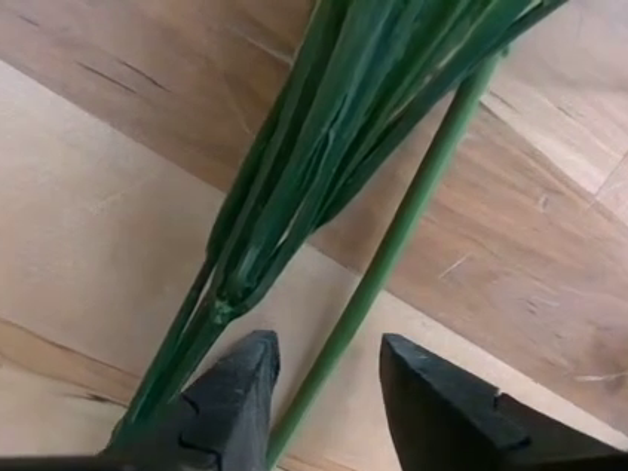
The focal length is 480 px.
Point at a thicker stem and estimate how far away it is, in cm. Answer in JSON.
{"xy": [452, 128], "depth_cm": 9.7}
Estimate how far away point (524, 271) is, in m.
0.118
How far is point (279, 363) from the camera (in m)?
0.110
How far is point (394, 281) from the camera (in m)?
0.111
